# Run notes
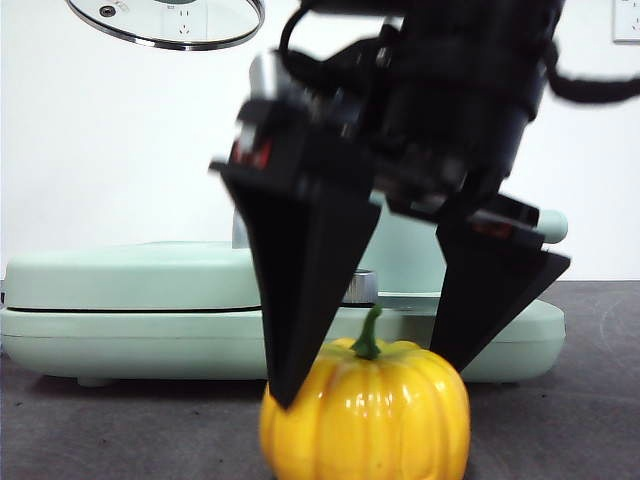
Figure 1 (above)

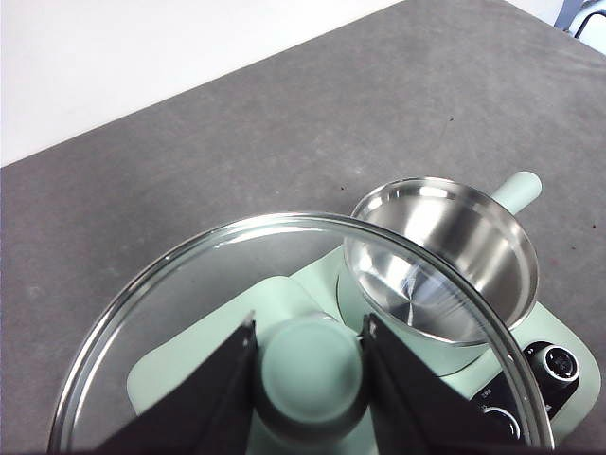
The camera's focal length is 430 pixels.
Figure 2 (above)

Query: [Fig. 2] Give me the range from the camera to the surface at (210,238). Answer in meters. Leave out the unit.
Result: 0.171
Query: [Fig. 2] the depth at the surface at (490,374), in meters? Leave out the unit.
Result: 0.380
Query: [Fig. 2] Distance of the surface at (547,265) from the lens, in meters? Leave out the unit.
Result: 0.518
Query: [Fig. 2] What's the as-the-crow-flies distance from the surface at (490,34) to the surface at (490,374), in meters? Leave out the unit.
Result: 0.667
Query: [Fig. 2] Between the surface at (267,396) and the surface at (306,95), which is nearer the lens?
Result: surface at (267,396)
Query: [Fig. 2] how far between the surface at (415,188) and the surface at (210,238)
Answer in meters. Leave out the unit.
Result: 0.253
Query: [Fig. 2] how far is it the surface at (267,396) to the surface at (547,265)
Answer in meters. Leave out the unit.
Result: 0.509
